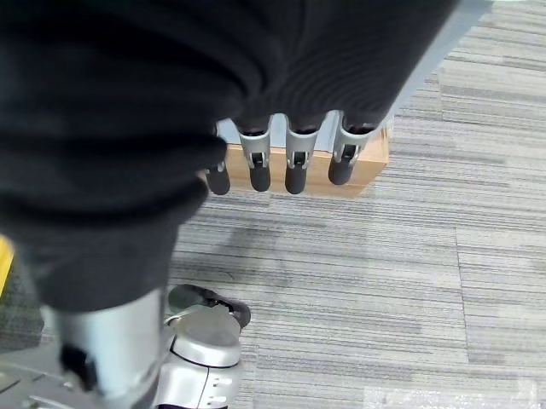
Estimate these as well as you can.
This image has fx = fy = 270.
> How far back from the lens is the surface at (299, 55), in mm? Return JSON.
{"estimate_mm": 57}
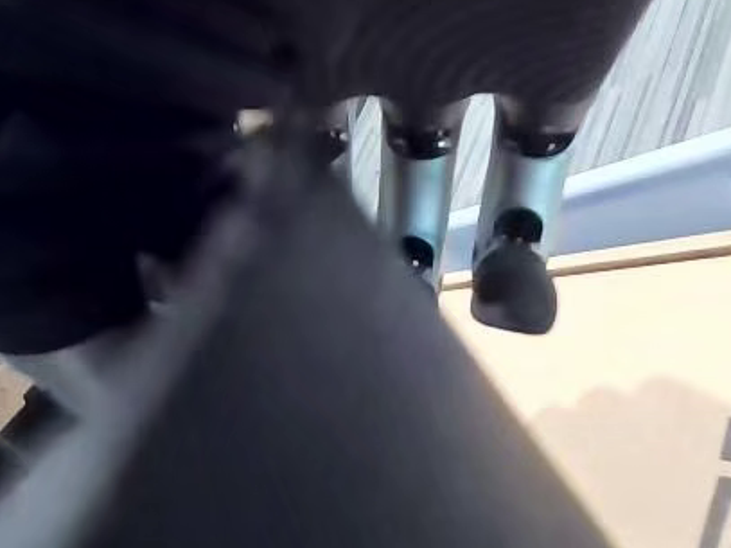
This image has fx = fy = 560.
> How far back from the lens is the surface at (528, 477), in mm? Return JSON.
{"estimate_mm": 86}
